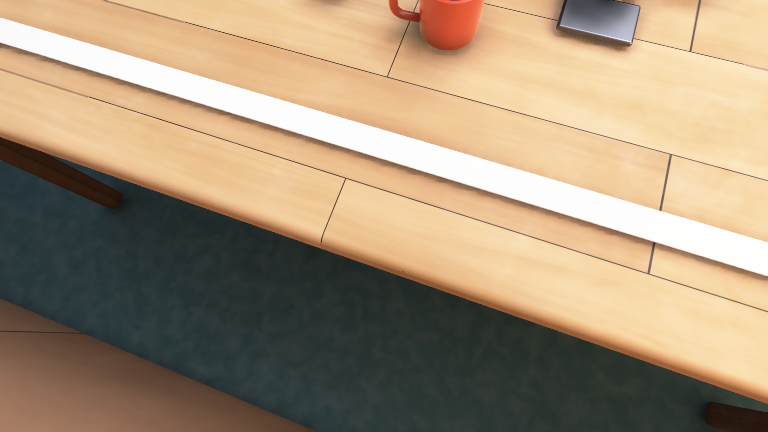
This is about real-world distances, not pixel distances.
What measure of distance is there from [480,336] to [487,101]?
84.6cm

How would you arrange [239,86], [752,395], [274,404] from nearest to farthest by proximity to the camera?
[752,395], [239,86], [274,404]

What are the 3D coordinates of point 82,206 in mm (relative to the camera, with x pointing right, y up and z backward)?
(-989, 31, -1370)

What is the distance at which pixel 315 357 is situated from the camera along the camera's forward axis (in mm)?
1188

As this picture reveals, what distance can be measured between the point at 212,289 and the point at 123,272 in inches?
11.62

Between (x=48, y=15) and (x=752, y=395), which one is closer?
(x=752, y=395)

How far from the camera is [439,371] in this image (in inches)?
45.57

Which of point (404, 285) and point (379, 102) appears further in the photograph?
point (404, 285)

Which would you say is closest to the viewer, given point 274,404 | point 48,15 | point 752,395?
point 752,395

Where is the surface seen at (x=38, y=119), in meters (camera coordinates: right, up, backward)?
(-0.434, 0.121, -0.524)

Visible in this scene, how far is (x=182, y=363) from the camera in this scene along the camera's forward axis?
120.6 centimetres

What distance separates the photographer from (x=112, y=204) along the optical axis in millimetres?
1330

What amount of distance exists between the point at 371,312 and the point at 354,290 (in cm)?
8.2

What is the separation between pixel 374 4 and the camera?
1.785 ft

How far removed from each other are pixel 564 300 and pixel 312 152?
317 millimetres

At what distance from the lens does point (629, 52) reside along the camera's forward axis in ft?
1.64

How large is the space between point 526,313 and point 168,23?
1.885 ft

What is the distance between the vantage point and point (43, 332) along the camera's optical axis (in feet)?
3.64

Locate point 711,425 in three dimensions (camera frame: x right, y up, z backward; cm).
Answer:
(83.1, -53.1, -105.9)

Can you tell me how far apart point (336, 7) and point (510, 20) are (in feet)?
0.73

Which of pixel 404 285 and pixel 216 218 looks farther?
pixel 216 218

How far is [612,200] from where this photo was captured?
17.37 inches

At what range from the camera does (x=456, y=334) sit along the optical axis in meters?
1.18
